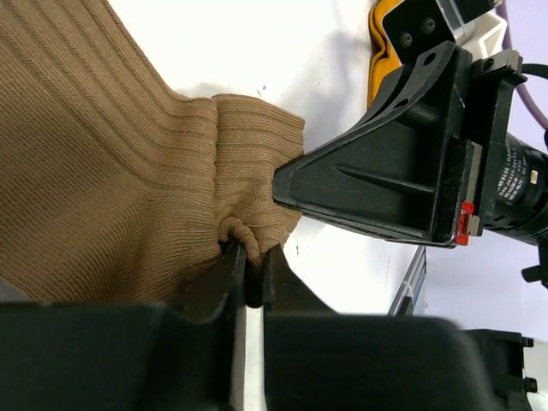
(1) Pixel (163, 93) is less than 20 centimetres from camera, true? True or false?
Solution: True
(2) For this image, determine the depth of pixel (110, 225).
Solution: ~10.2 centimetres
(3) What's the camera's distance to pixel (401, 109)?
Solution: ~15.8 centimetres
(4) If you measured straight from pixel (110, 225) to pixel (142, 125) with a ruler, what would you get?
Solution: ~3.5 centimetres
